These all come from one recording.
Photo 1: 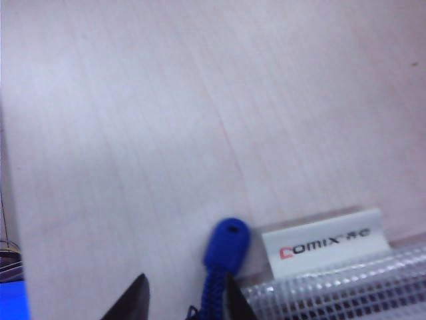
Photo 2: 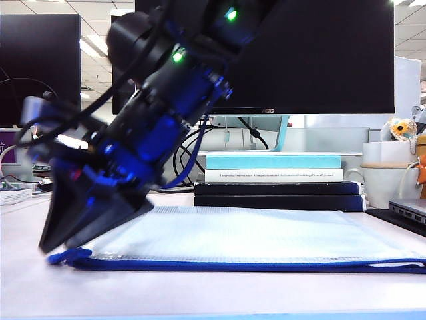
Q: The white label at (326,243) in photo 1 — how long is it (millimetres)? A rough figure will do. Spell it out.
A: Forty-three millimetres.
